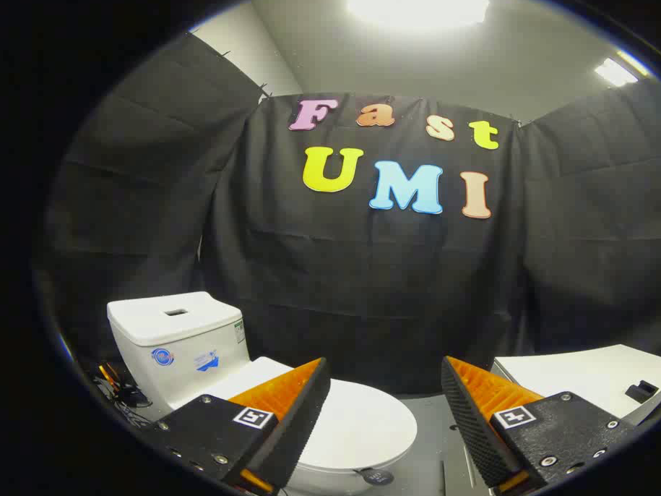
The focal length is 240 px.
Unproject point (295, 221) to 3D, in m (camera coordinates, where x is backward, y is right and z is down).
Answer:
(-1.190, -0.179, -0.152)

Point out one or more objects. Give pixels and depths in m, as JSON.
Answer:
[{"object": "toilet", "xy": [219, 368], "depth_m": 0.451}]

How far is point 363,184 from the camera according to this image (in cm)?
118.9

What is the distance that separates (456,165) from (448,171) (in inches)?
3.01

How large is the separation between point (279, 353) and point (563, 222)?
1.610 m

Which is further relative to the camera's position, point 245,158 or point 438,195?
point 245,158

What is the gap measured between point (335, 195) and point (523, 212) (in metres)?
1.045

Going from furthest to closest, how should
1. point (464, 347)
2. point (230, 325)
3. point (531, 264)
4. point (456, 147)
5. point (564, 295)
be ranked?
point (456, 147) > point (464, 347) > point (531, 264) > point (564, 295) > point (230, 325)

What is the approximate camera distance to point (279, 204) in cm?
122.1

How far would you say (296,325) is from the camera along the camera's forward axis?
109.1 centimetres

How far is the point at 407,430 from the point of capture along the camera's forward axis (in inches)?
11.42

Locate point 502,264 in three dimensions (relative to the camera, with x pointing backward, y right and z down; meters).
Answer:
(-0.982, 0.874, 0.091)

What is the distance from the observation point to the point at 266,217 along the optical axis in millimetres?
1213

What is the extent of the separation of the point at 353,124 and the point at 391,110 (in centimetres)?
29.8

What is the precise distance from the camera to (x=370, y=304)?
1.068 metres

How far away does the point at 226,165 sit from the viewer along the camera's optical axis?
4.336 ft

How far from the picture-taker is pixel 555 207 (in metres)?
0.765
